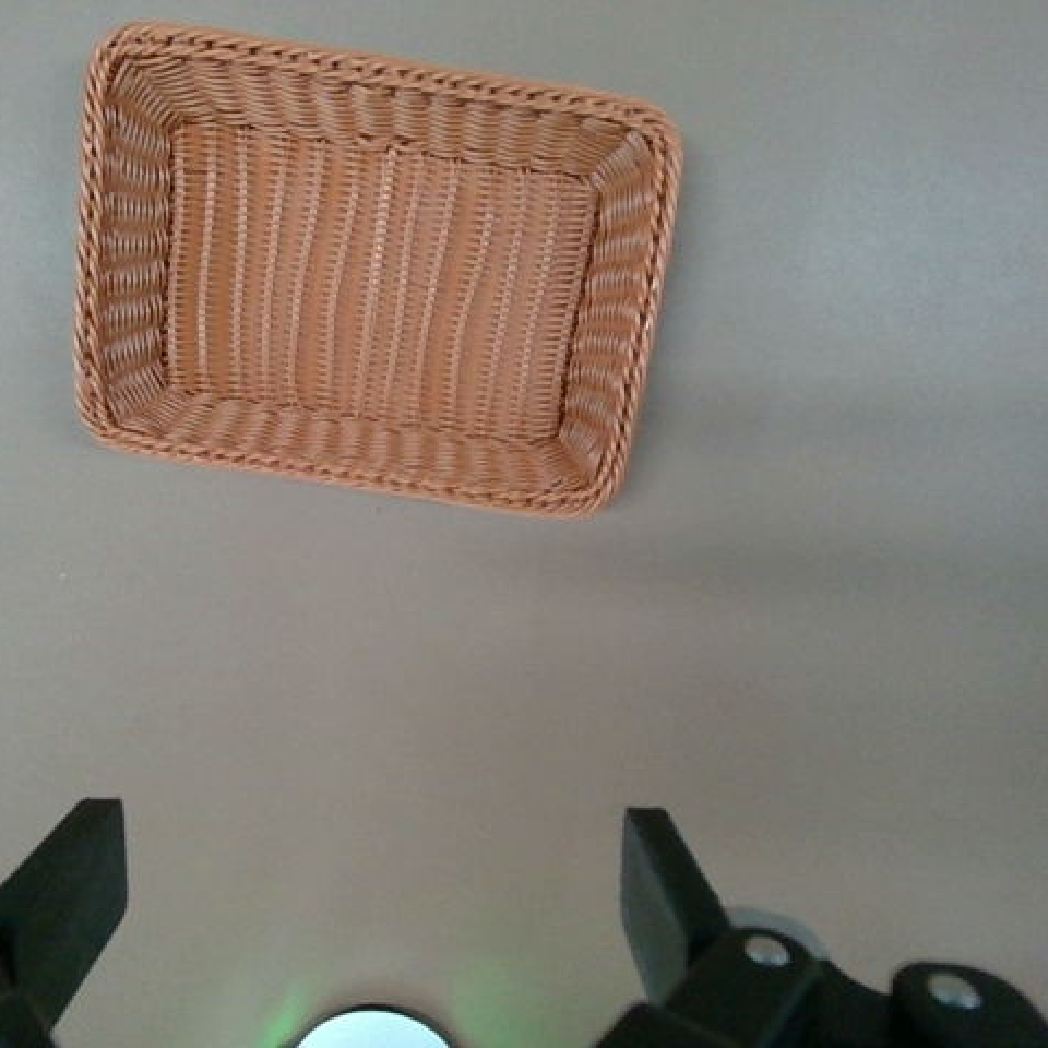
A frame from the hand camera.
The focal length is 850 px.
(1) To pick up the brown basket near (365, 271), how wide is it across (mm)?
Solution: The brown basket near (365, 271) is approximately 243 mm in width.
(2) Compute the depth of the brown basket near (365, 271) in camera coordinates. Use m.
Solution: In this image, the depth of the brown basket near (365, 271) is roughly 0.553 m.
